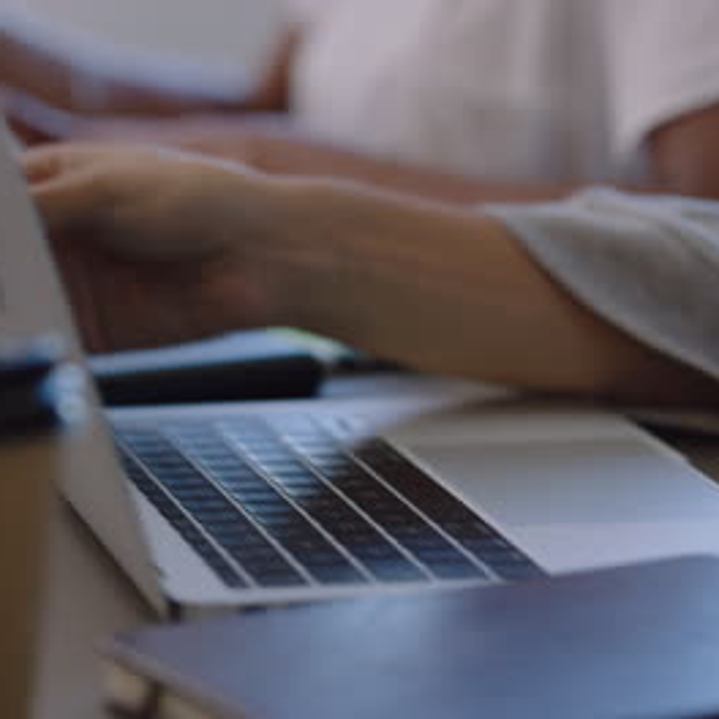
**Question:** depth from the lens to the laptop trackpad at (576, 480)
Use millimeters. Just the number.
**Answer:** 948

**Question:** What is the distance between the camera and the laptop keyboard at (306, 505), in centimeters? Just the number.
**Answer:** 89.4

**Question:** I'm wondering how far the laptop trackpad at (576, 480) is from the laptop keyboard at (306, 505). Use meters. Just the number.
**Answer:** 0.117

